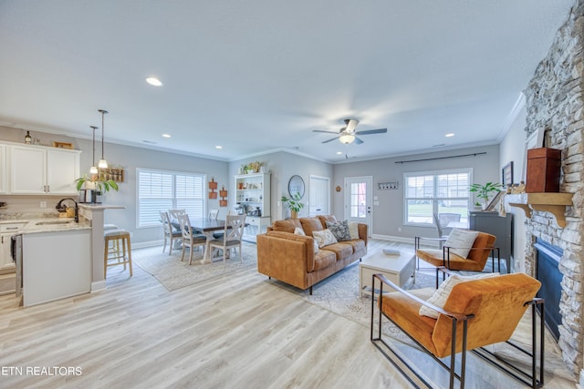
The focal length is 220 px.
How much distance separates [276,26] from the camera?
1.74m

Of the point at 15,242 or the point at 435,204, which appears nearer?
the point at 15,242

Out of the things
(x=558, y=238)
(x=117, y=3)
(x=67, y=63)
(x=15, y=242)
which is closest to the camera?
(x=117, y=3)

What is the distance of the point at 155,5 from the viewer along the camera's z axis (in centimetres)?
154

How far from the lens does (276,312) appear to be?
2617mm

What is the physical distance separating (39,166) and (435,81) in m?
6.58

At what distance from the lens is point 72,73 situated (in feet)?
7.78

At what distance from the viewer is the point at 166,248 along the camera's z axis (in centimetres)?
550

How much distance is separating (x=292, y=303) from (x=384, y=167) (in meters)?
5.39

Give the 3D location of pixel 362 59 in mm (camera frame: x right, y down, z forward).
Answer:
(680, -1298, 2123)

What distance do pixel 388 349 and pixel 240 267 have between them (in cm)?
285

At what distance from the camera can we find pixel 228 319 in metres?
2.46

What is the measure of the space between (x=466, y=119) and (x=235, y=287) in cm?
465

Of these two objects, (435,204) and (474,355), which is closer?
(474,355)

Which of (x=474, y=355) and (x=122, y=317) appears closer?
(x=474, y=355)

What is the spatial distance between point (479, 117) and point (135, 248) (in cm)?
761

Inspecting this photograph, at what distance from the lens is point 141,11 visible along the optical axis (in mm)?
1585

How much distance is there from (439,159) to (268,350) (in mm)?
6134

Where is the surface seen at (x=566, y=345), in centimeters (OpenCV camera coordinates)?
(213, 118, 172)

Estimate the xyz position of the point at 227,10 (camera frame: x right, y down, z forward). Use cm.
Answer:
(-46, -132, 159)

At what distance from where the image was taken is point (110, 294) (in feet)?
9.93

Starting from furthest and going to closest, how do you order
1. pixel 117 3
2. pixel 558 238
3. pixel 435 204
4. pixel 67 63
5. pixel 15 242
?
pixel 435 204, pixel 15 242, pixel 67 63, pixel 558 238, pixel 117 3

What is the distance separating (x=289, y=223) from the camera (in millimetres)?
3891
